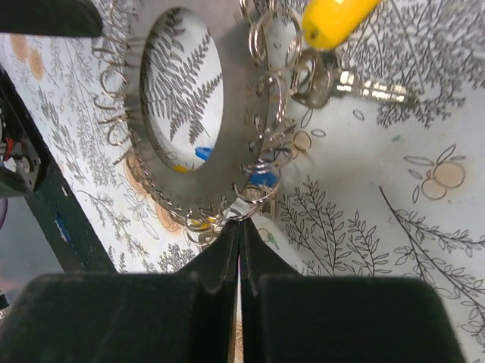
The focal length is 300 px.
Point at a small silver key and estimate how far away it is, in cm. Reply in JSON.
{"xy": [326, 81], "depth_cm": 12.8}
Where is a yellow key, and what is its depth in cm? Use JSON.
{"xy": [329, 20], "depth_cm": 11.7}
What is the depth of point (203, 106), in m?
0.174
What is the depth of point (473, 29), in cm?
9.8
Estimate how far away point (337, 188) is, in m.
0.138
